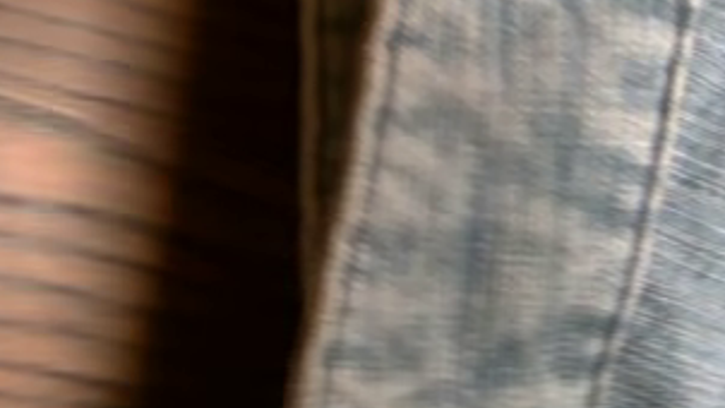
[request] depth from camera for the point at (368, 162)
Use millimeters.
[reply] 97
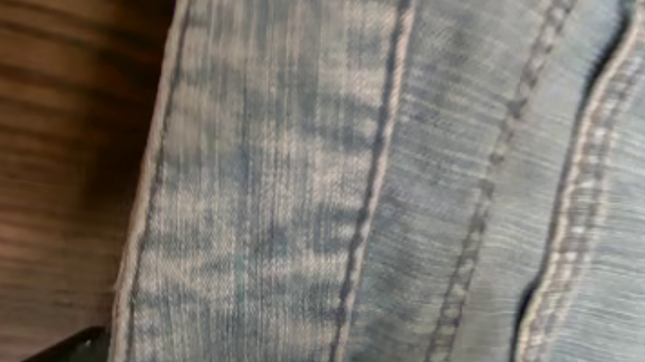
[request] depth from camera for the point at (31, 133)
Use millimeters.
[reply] 142
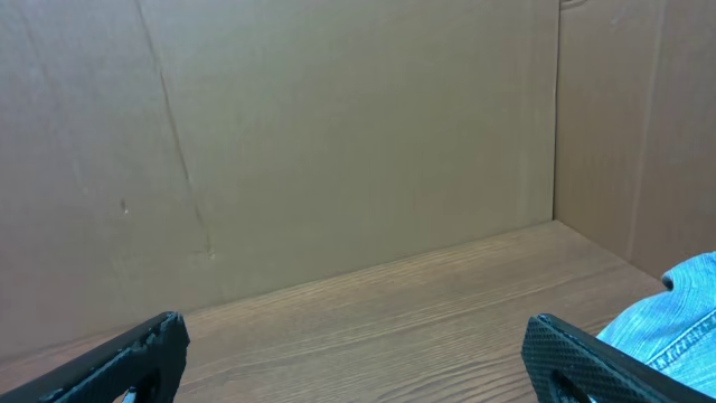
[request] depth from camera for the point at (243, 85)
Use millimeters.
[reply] 530
